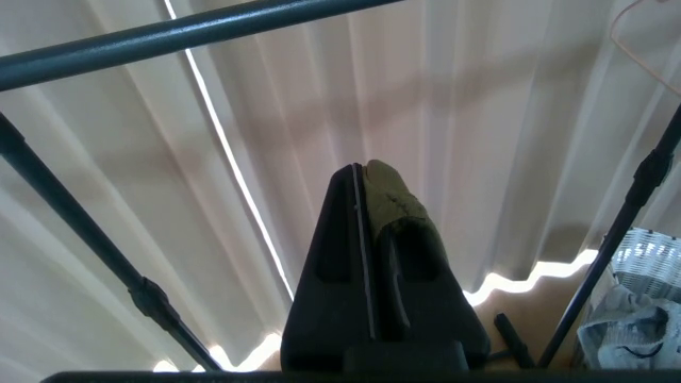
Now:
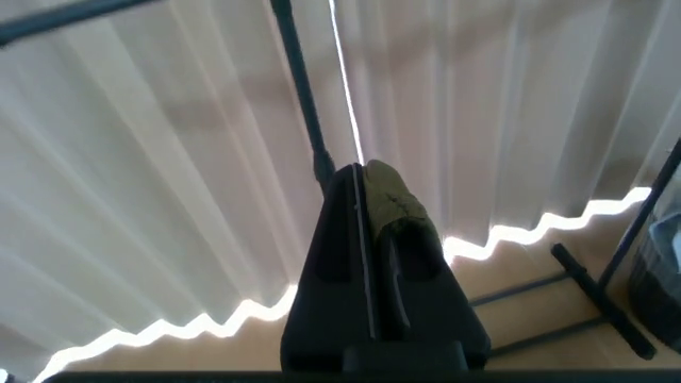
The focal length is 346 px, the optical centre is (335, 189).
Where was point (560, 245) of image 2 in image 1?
[503, 315]
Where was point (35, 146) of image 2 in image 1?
out of view
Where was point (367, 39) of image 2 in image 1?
[254, 110]
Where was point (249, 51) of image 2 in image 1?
[111, 122]
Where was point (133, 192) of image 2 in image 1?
out of view
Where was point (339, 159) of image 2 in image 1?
[242, 229]
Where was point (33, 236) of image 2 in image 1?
out of view
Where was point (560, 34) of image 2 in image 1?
[483, 105]
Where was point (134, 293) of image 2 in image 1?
[21, 361]
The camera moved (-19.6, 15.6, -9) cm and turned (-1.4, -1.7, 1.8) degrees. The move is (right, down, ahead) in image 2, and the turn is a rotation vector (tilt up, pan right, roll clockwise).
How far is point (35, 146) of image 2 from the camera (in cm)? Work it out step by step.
Match in image 1: out of view, so can't triangulate
Depth ≈ 70.8 cm
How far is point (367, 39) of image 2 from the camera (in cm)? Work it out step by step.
Match in image 1: (254, 110)
Lens distortion: small
Corrected for the turn = (254, 110) rotated by (1.4, 1.7, -1.8) degrees = (262, 104)
Shift in x = 262 - 367 = -105 px
Pixels from centre = 262 - 335 = -73 px
Depth = (focal length * move right - pixels from centre * move ahead) / shift = (346 * (-19.6) - (-73) * (-9)) / (-105) = (-6781.6 - 657) / (-105) = -7438.6 / (-105) = 70.8 cm
